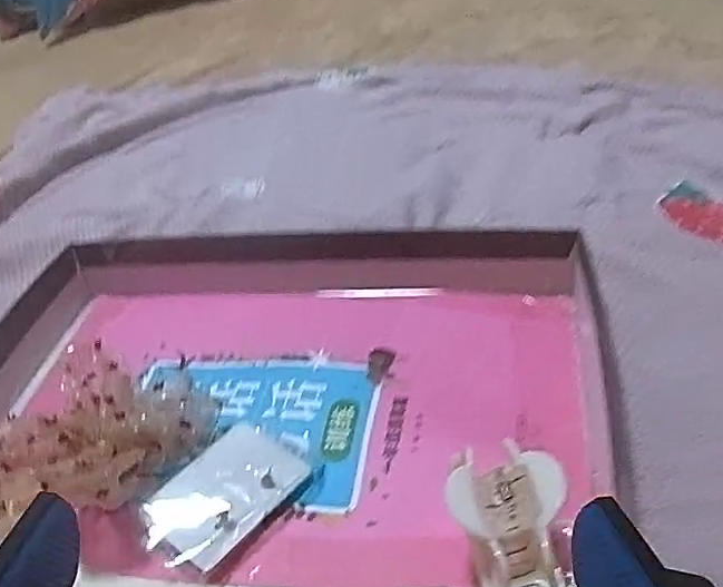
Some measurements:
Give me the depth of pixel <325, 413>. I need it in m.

0.300 meters

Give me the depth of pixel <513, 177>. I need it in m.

0.456 meters

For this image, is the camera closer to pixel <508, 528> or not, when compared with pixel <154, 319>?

Yes

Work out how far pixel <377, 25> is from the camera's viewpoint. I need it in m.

0.853 meters

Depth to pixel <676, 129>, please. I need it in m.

0.493 meters

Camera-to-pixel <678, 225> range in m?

0.386 meters

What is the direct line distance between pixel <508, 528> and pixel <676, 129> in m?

0.408 meters

